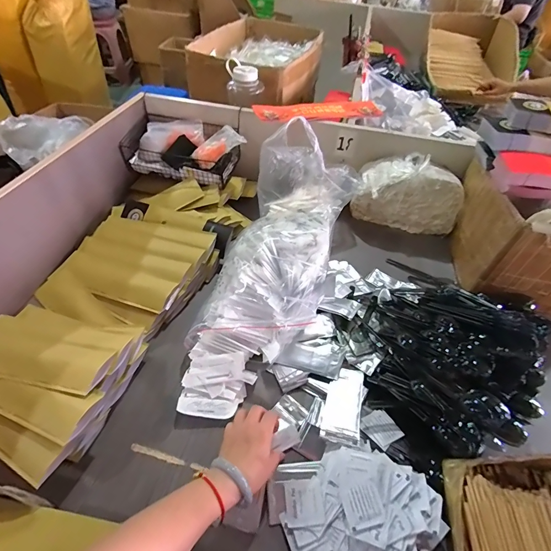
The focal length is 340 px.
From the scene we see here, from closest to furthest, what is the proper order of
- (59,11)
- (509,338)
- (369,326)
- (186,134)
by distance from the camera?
(509,338)
(369,326)
(186,134)
(59,11)

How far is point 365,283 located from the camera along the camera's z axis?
73.3cm

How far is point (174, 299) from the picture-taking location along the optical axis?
65.3cm

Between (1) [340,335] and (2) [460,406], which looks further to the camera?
(1) [340,335]

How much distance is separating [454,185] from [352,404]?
1.856 ft

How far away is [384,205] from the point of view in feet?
2.758

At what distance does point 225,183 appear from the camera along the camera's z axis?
0.878m

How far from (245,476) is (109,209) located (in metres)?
0.709

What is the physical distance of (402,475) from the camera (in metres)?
0.463

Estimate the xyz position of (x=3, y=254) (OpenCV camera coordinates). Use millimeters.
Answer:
(-476, -37, 588)

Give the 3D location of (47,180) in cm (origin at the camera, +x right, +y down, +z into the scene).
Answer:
(-43.5, -18.2, 64.2)

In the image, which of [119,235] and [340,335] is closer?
[340,335]

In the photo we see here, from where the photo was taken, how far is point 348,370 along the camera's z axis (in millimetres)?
588

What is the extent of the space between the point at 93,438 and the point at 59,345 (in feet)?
0.509

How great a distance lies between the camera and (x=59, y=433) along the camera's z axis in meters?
0.444

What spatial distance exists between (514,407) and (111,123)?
3.286 ft

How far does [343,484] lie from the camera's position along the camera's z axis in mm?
458

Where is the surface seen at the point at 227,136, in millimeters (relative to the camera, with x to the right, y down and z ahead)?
(-123, -353, 855)

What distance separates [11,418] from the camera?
477 mm

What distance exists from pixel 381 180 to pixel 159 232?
1.780 feet

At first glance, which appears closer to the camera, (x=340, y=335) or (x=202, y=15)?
(x=340, y=335)

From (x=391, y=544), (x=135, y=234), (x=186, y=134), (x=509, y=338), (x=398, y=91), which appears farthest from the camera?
(x=398, y=91)

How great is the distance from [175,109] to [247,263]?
1.826 ft
